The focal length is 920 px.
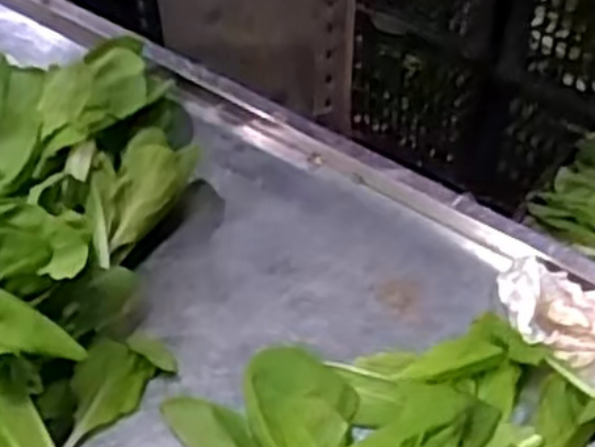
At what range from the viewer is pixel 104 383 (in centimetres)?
62.8

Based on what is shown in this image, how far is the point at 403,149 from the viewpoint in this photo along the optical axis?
161.8cm

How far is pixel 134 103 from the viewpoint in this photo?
0.700 m

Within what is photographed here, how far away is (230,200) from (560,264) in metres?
0.265

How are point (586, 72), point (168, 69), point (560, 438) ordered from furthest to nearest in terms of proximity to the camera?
point (586, 72) > point (168, 69) > point (560, 438)

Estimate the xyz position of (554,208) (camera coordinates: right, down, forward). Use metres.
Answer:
(0.348, -0.021, 1.238)

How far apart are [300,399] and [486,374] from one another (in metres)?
0.130

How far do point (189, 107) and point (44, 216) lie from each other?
0.295m

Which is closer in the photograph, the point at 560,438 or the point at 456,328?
the point at 560,438

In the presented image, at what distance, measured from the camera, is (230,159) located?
777 millimetres

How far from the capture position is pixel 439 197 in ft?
2.372

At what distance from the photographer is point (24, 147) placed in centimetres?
62.2

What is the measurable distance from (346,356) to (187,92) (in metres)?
0.295

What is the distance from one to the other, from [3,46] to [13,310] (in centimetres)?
37.9

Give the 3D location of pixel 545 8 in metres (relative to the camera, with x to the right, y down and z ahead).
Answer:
(0.342, -0.296, 1.275)

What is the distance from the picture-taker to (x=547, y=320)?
645mm

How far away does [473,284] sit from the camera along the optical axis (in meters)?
0.686

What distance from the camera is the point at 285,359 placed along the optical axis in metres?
0.632

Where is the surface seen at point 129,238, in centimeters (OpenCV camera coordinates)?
(-12.2, 1.1, 68.0)

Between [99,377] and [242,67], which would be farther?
[242,67]

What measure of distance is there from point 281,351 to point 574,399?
7.96 inches

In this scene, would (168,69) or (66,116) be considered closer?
(66,116)

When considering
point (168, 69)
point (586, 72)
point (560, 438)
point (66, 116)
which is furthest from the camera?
point (586, 72)
